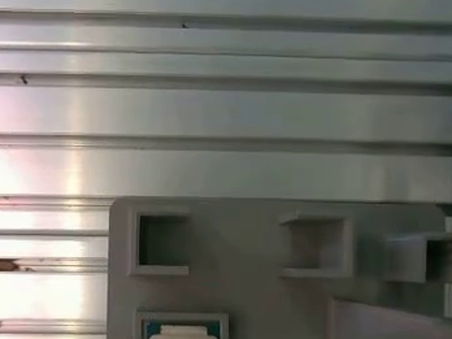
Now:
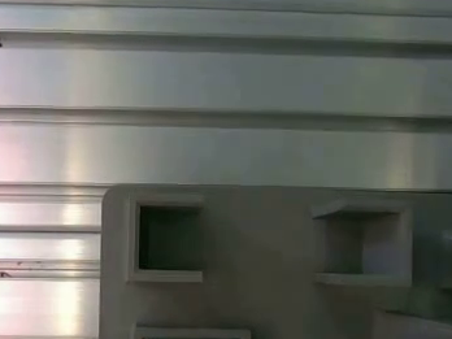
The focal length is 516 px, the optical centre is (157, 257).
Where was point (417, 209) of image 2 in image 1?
[359, 218]
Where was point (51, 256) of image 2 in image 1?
[67, 254]
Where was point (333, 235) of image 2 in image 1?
[295, 238]
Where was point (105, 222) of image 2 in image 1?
[112, 228]
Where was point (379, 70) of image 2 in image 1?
[335, 103]
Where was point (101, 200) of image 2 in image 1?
[109, 210]
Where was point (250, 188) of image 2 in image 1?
[228, 200]
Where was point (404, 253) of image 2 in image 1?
[347, 252]
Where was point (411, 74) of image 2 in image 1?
[360, 106]
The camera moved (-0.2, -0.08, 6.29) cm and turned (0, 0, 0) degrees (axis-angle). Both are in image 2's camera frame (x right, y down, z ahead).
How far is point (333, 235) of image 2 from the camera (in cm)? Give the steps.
Same point in image 1: (295, 238)
Lens distortion: small
Corrected for the turn = (295, 238) rotated by (0, 0, 0) degrees = (295, 238)
Disparity in x = 295 − 333 = -38 px
Pixels from centre = 295 − 157 = 138 px
Depth = (focal length × move right − pixels from centre × move ahead) / disparity = (516 × (-0.2) − 138 × 6.29) / (-38) = (-103.2 − 868.02) / (-38) = -971.22 / (-38) = 25.6 cm
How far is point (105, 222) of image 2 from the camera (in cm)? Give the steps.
Same point in image 1: (112, 228)
Lens distortion: small
Corrected for the turn = (112, 228) rotated by (0, 0, 0) degrees = (112, 228)
Disparity in x = 112 − 105 = 7 px, too small to triangulate
Estimated depth ≈ 26.2 cm
